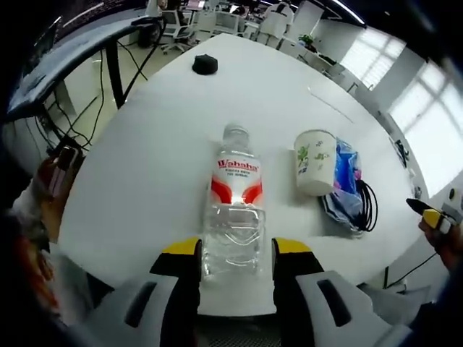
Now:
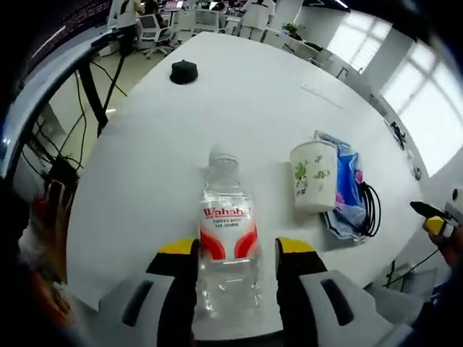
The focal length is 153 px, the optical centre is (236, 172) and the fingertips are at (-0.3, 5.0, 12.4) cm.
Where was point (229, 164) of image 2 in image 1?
[242, 135]
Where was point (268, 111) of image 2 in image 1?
[277, 108]
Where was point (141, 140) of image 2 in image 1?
[160, 114]
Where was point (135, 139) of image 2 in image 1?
[155, 113]
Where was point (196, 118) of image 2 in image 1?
[213, 103]
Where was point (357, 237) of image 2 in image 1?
[354, 228]
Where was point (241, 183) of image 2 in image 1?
[251, 151]
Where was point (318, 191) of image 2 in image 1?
[318, 169]
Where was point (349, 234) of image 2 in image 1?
[346, 220]
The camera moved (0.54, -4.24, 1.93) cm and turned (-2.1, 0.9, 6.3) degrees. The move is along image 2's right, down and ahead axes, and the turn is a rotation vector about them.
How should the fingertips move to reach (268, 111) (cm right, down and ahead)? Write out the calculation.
Same point in image 1: (277, 108)
Lens distortion: too large to triangulate
Estimated depth ≈ 28.9 cm
Right of the camera ≈ 6.4 cm
Down from the camera ≈ -12.4 cm
Offset = (right, down, depth) - fingertips = (6.4, -12.4, 28.9) - (-0.3, 5.0, 12.4) = (6.7, -17.4, 16.5) cm
Between the fingers? no
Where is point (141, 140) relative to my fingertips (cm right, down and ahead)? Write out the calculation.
Same point in image 1: (160, 114)
Lens distortion: too large to triangulate
Estimated depth ≈ 19.0 cm
Right of the camera ≈ -14.0 cm
Down from the camera ≈ -4.7 cm
Offset = (right, down, depth) - fingertips = (-14.0, -4.7, 19.0) - (-0.3, 5.0, 12.4) = (-13.7, -9.7, 6.6) cm
Between the fingers? no
